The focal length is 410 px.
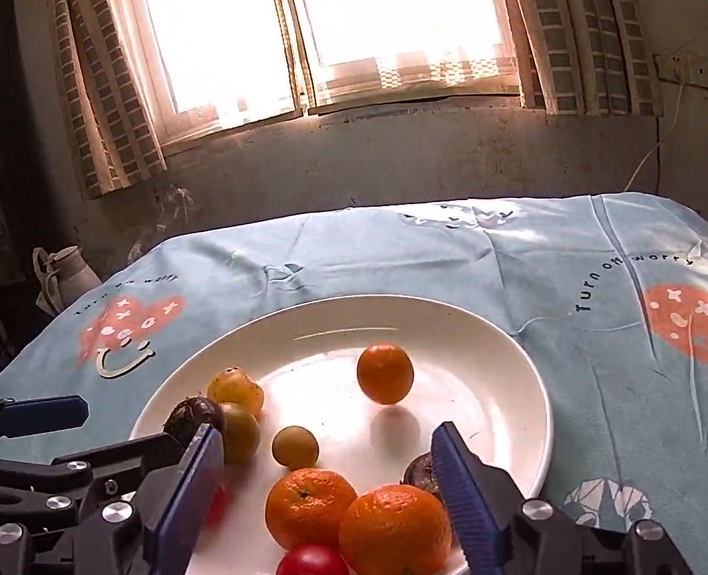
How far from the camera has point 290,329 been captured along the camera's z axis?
32.3cm

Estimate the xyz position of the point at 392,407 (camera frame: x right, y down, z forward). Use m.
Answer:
(0.024, 0.075, 0.248)

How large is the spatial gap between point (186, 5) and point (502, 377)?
127.3 centimetres

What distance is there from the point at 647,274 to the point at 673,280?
27 millimetres

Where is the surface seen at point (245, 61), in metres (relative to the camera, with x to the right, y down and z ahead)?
(-0.281, -0.622, 0.966)

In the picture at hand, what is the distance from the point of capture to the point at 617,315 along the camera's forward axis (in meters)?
0.264

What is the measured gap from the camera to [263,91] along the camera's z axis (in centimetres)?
97.9

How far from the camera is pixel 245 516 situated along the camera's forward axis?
19.2cm

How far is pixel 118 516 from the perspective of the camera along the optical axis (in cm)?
6.3

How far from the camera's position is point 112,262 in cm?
134.5

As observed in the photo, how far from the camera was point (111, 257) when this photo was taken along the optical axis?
1.341m

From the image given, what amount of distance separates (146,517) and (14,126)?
1683mm

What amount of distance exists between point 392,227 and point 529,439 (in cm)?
35.1

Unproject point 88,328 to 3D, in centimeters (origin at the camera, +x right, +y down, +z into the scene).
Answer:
(-32.3, 4.3, 42.2)

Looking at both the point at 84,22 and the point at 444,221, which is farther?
the point at 84,22

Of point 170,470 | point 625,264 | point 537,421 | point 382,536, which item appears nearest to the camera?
point 170,470

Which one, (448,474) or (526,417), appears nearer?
(448,474)

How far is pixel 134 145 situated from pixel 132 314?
0.830 meters

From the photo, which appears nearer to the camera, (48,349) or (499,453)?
(499,453)

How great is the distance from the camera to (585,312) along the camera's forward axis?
0.277 meters

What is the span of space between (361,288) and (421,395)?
14.8cm

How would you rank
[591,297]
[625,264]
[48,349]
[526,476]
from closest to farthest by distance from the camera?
[526,476] → [591,297] → [625,264] → [48,349]

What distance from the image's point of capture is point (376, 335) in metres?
0.308
